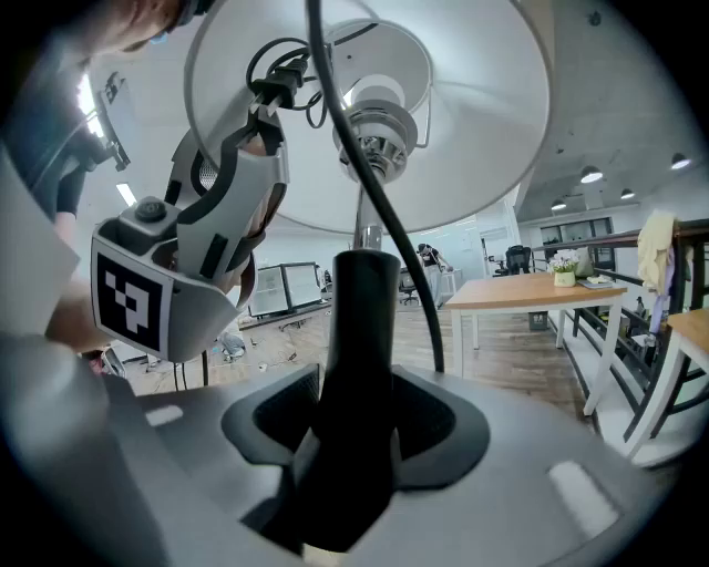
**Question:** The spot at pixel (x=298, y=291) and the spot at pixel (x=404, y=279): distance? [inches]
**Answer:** It comes to 153.5 inches.

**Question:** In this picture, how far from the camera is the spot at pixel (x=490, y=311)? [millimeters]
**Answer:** Roughly 703 millimeters from the viewpoint.

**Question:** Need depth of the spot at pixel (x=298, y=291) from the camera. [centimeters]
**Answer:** Approximately 152.7 centimeters.

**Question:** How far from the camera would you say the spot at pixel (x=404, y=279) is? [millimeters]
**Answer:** Looks like 4870 millimeters.

